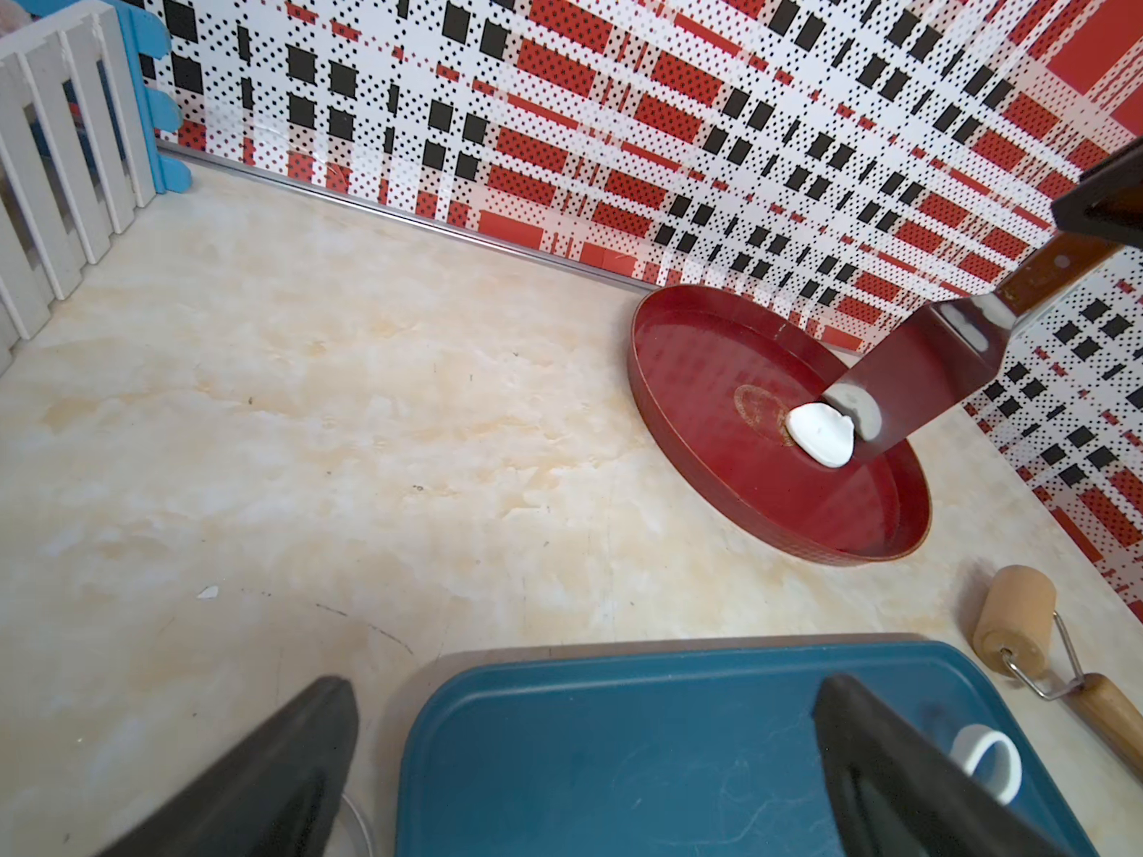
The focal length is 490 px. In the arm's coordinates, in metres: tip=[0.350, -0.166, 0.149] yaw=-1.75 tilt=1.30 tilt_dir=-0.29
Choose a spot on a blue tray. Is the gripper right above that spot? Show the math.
Blue tray: at (637, 761)
Where the gripper would land: (446, 832)
Gap right in the picture ~ 0.079 m
Gap up in the picture ~ 0.029 m
Picture right, in the arm's axes = (cos(yaw), sin(yaw)) = (cos(-1.75), sin(-1.75)) = (-0.178, -0.984)
Picture up, in the arm's axes = (-sin(yaw), cos(yaw)) = (0.984, -0.178)
Move = gap right * picture right + gap up * picture up = 0.079 * (-0.178, -0.984) + 0.029 * (0.984, -0.178) = (0.014, -0.083) m
Goal = tip + move = (0.350, -0.166) + (0.014, -0.083) = (0.364, -0.249) m
Length of the move = sqrt(0.014**2 + (-0.083)**2) = 0.084 m
Lined up (within 0.02 m)? 0.084 >= 0.02, so no
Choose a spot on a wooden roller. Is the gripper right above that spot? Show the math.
Wooden roller: at (1018, 610)
Where the gripper would land: (446, 832)
Gap right in the picture ~ 0.386 m
Gap up in the picture ~ 0.138 m
Picture right, in the arm's axes = (cos(yaw), sin(yaw)) = (cos(-1.75), sin(-1.75)) = (-0.178, -0.984)
Picture up, in the arm's axes = (-sin(yaw), cos(yaw)) = (0.984, -0.178)
Move = gap right * picture right + gap up * picture up = 0.386 * (-0.178, -0.984) + 0.138 * (0.984, -0.178) = (0.067, -0.404) m
Goal = tip + move = (0.350, -0.166) + (0.067, -0.404) = (0.417, -0.570) m
Length of the move = sqrt(0.067**2 + (-0.404)**2) = 0.410 m
Lined up (within 0.02 m)? 0.410 >= 0.02, so no
